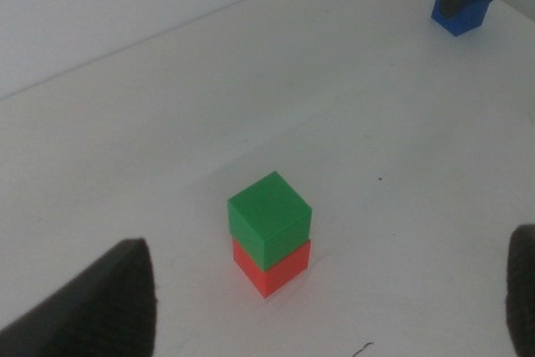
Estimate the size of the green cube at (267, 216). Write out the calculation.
True size: about 6.9 cm
Opposite edges: (247, 187), (292, 251)
Size in pixels = sqrt((292 - 247)^2 + (251 - 187)^2) = 78 px
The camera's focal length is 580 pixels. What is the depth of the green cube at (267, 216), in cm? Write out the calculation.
Depth = focal length * true size / size in pixels = 580 * 6.9 / 78 = 51.3 cm
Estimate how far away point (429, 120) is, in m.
0.71
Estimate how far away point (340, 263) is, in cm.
57.0
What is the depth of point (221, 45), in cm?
79.0
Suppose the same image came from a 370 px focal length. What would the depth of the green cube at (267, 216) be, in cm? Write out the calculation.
Depth = focal length * true size / size in pixels = 370 * 6.9 / 78 = 32.7 cm
